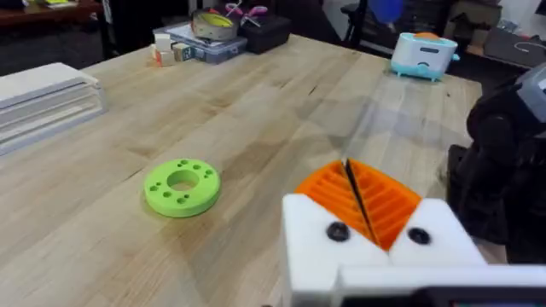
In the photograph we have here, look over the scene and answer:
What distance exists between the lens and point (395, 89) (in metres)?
0.714

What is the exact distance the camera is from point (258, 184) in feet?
1.354

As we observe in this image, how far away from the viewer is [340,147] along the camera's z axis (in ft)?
1.651

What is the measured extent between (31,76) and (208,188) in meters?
0.343

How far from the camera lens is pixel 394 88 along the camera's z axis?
2.355 feet

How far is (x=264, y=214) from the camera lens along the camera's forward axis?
14.70 inches

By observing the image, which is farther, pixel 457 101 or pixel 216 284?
pixel 457 101

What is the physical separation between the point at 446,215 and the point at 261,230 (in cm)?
25.0

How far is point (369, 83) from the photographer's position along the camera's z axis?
724mm

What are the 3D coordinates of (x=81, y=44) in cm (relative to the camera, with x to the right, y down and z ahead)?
(-176.2, -104.2, 289.2)

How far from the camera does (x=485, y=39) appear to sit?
150.1cm

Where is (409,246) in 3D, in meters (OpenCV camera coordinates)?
(0.048, 0.031, 0.108)

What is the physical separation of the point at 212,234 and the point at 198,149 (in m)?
0.157

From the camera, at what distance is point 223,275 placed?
304 millimetres

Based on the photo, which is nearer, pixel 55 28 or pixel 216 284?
pixel 216 284

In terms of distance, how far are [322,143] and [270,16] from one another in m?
0.511

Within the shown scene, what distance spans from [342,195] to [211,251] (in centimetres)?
22.1

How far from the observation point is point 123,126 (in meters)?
0.483

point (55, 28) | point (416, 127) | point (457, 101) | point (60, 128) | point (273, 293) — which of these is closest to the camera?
point (273, 293)

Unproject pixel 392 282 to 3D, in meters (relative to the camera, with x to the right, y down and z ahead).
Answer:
(0.032, 0.034, 0.083)

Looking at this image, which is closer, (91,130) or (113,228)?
(113,228)

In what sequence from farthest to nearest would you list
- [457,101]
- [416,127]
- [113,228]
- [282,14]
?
1. [282,14]
2. [457,101]
3. [416,127]
4. [113,228]

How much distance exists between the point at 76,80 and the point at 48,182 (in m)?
0.183
